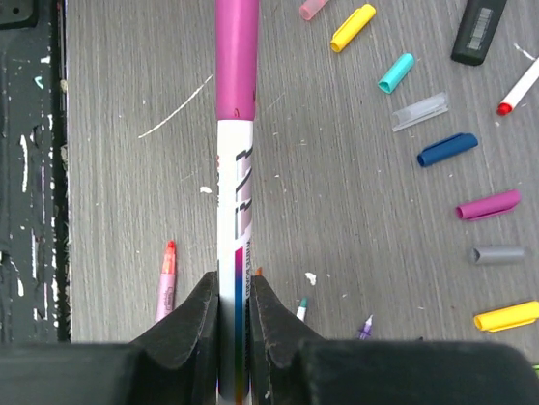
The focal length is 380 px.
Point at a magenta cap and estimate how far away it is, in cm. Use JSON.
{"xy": [499, 203], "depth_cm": 27.0}
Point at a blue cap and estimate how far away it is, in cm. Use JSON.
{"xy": [461, 142], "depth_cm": 27.7}
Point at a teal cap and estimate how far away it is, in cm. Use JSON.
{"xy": [401, 68], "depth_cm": 28.8}
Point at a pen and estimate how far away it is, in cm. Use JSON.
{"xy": [236, 14], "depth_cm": 9.5}
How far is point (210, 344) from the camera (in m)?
0.079
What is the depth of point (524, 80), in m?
0.283
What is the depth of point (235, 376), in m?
0.119
